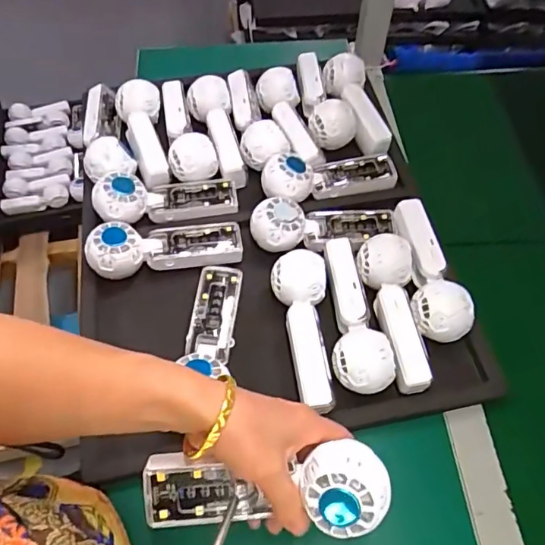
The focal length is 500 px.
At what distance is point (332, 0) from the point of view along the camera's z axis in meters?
1.438

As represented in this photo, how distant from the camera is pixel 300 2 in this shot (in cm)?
144.9

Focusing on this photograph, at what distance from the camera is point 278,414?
1.163ft

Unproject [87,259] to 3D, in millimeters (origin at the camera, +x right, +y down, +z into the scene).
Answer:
(-206, -15, 556)

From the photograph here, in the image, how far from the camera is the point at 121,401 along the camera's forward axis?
1.035 ft

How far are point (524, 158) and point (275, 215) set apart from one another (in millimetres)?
359

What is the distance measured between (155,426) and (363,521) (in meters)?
0.153

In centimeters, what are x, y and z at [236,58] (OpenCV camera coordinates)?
(-6.2, -37.1, 86.3)

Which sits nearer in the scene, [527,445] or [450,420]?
[450,420]

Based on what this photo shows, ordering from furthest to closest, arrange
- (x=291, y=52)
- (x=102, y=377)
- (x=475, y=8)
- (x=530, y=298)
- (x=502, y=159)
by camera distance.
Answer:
(x=475, y=8)
(x=291, y=52)
(x=502, y=159)
(x=530, y=298)
(x=102, y=377)

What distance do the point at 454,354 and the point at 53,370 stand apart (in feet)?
1.295

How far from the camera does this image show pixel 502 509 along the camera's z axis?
1.564 ft

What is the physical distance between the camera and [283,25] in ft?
4.005

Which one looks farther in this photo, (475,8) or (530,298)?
(475,8)

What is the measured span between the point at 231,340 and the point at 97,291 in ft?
0.566

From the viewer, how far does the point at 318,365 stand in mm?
497

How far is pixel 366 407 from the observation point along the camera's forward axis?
1.645ft

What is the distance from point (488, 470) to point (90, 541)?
369 millimetres

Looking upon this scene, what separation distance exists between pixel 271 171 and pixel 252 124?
0.084 metres

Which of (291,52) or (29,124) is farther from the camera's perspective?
(29,124)

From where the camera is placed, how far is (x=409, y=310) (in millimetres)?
526

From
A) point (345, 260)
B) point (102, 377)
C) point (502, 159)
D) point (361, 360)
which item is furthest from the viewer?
point (502, 159)

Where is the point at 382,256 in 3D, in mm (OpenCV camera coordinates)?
(120, -18, 543)
